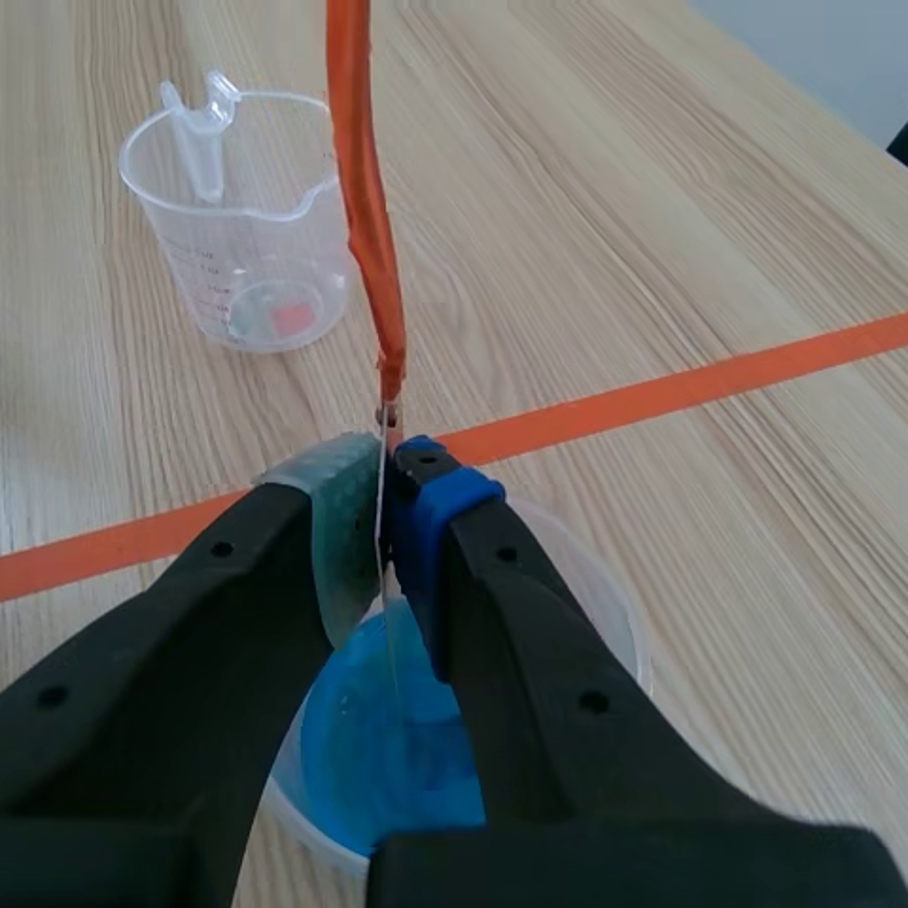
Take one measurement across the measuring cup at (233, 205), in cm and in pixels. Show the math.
Actual span ≈ 12.8 cm
Opposite edges: (214, 72), (255, 351)
Apparent span = √((255 − 214)² + (351 − 72)²) = 282 px
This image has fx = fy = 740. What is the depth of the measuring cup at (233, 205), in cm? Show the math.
Distance from the camera = focal length × actual span ÷ apparent span = 740 × 12.8 ÷ 282 = 33.6 cm
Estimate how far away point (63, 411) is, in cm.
32.2
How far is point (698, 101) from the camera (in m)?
0.500
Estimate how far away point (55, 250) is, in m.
0.389
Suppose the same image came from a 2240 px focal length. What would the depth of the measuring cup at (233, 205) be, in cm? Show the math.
Distance from the camera = focal length × actual span ÷ apparent span = 2240 × 12.8 ÷ 282 = 101.7 cm
